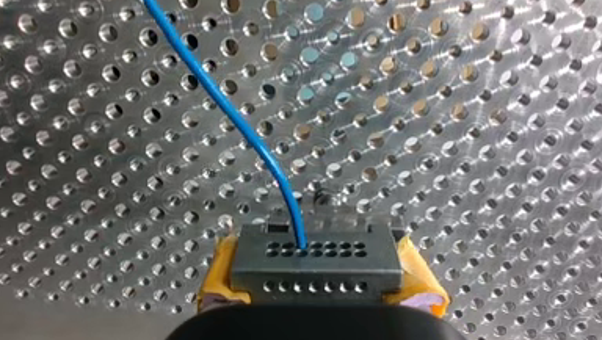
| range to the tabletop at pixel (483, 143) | 25.3cm |
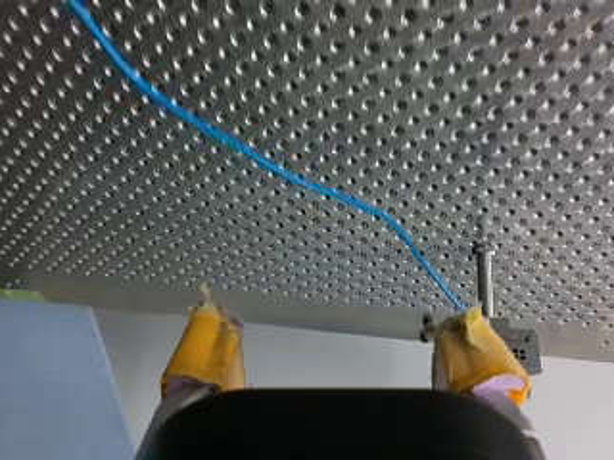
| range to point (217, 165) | 44.0cm |
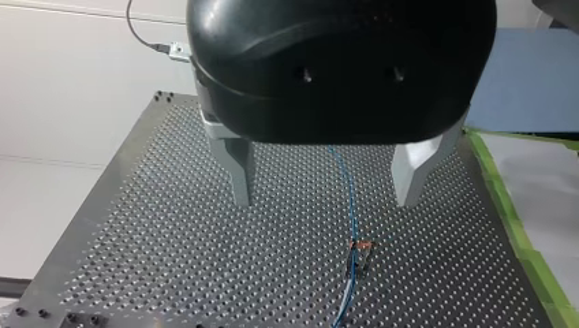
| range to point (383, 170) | 92.1cm |
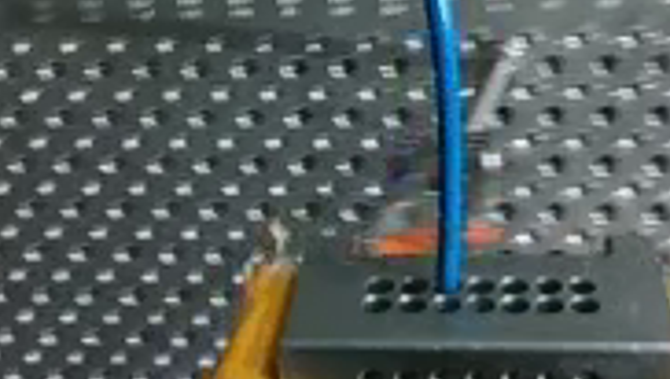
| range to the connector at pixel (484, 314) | 11.4cm |
